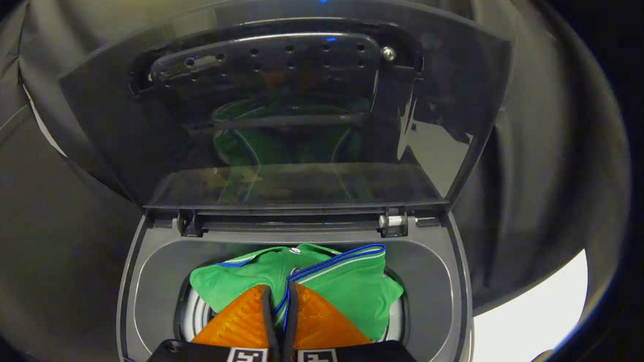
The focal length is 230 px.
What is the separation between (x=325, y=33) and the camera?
0.119 meters

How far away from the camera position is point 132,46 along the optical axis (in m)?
0.099

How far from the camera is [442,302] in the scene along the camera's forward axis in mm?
187

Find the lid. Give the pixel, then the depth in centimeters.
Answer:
(288, 109), 16.0 centimeters

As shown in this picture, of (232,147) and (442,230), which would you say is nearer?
(232,147)

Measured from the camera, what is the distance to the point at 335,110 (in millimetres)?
163

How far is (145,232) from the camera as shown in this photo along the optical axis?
22.3 centimetres

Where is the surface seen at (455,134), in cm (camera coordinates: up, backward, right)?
(4.6, -17.9, 12.0)

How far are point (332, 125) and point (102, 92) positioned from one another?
0.679 ft

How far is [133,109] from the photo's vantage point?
0.140 m

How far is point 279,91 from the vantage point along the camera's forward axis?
149 mm

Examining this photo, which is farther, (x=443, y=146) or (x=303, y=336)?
(x=443, y=146)

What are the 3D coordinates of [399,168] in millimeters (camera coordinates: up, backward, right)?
(13, -206, 71)

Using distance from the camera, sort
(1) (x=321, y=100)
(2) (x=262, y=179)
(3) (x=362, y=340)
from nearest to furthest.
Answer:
(3) (x=362, y=340), (1) (x=321, y=100), (2) (x=262, y=179)

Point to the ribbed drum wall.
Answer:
(193, 320)

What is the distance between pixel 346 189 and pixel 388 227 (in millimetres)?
67

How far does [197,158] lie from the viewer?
0.187m

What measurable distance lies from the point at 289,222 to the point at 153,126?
0.573 ft

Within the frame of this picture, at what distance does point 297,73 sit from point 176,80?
0.291 feet
